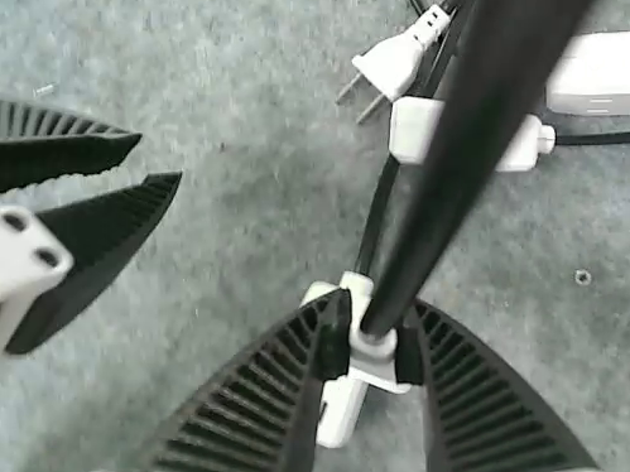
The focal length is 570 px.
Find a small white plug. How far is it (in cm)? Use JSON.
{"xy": [390, 63], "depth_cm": 21.2}
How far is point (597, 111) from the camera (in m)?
0.21
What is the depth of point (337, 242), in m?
0.22
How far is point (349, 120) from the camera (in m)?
0.23
